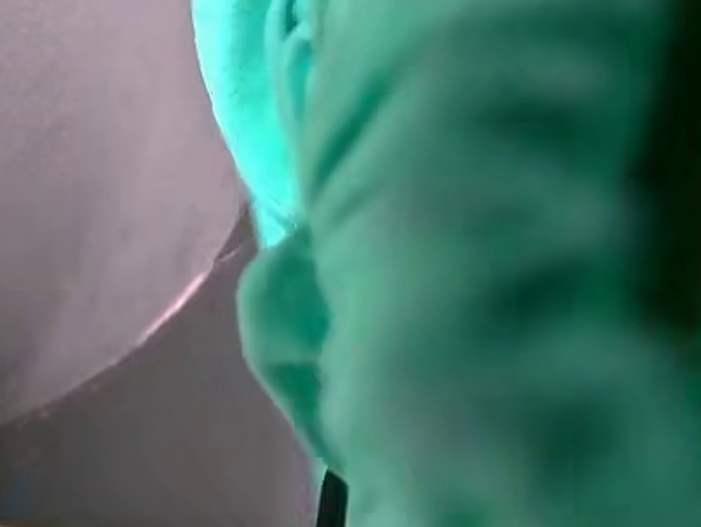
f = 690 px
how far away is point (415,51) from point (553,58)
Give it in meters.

0.014

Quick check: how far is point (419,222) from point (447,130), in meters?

0.009

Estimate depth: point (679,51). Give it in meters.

0.053

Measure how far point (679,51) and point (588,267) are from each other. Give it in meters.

0.019

